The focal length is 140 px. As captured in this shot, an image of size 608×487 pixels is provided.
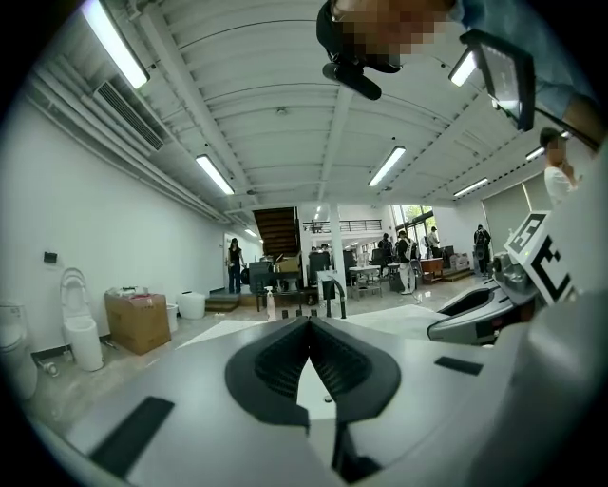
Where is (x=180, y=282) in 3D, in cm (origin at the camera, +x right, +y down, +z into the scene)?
(-277.5, 80.2, 249.9)

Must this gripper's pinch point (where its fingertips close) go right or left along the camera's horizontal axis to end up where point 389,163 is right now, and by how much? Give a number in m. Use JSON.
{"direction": "right", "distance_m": 1.437}

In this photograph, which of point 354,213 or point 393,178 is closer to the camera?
point 393,178

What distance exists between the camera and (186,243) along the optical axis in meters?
2.833

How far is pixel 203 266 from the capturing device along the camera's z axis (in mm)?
3408

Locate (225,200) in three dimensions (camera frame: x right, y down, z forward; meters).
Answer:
(-2.229, -1.246, 3.553)

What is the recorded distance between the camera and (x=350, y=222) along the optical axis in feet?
16.137

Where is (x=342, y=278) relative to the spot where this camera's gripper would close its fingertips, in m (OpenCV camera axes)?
(0.932, 0.809, 3.557)

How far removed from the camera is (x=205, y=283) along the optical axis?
339.0cm

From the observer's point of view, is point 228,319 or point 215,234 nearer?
point 228,319

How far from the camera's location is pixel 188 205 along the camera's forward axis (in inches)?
108.86

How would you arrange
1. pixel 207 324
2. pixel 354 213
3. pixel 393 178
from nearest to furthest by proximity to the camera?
1. pixel 207 324
2. pixel 393 178
3. pixel 354 213

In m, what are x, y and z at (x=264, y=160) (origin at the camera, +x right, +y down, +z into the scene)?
(-0.786, -1.591, 2.396)

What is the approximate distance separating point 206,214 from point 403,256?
550.4cm

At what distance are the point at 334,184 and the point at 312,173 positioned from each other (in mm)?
766

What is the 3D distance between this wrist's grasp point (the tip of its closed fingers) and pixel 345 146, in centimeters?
280.5

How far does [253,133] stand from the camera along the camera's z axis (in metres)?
1.767

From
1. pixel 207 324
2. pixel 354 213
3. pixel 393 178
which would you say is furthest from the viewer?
pixel 354 213

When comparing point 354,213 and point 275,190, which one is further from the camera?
point 354,213

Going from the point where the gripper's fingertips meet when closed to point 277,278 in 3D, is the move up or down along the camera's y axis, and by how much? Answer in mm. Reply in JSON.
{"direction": "down", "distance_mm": 684}

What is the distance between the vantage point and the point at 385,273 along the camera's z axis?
420.4 centimetres

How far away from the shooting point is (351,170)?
289.0cm

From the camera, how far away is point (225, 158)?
1.970 meters

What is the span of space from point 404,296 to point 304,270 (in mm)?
2729

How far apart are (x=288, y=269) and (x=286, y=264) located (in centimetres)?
12.7

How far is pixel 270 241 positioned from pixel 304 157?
10.439ft

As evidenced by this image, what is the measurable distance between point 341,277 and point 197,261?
149.10 inches
